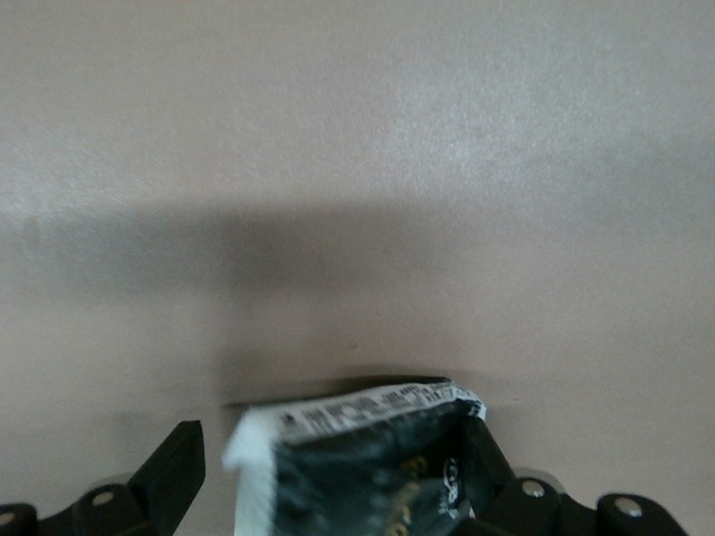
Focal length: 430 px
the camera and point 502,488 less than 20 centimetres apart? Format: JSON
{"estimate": true}

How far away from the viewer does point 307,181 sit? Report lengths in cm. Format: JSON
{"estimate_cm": 13.2}

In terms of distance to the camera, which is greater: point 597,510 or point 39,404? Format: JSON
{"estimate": "point 39,404"}

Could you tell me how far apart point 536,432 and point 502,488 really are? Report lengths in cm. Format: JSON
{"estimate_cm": 4.5}

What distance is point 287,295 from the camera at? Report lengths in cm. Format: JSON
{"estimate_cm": 13.8}

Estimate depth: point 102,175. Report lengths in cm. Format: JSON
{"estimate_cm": 13.2}

